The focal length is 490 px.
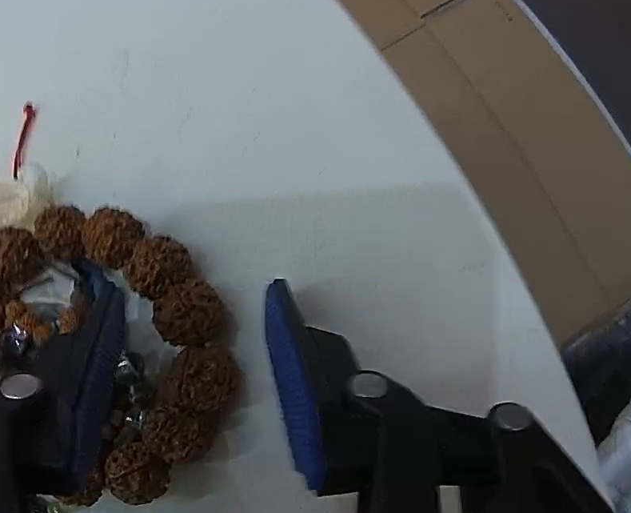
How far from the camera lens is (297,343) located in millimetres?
99

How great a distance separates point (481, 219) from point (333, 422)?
74 millimetres

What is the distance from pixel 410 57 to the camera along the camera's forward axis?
609mm

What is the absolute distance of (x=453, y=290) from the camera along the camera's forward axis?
129mm

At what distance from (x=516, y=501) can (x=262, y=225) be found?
0.104 meters

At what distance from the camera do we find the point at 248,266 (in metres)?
0.143

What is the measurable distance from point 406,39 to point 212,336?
58.6 cm

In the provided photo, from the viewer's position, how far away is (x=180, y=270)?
0.136 m

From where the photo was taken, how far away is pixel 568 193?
1.812 ft

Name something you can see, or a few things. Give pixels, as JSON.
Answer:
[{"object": "brown bracelet", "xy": [190, 354]}]

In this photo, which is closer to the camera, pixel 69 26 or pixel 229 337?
pixel 229 337

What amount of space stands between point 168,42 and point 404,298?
0.389ft

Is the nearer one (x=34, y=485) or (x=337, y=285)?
(x=34, y=485)

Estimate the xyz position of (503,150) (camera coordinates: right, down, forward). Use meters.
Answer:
(0.239, -0.119, 0.573)

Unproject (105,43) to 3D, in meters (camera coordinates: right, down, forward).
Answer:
(-0.079, -0.082, 0.164)

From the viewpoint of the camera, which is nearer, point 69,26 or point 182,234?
point 182,234

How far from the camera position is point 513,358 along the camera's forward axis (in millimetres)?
123

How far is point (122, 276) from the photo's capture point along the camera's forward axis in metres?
0.145
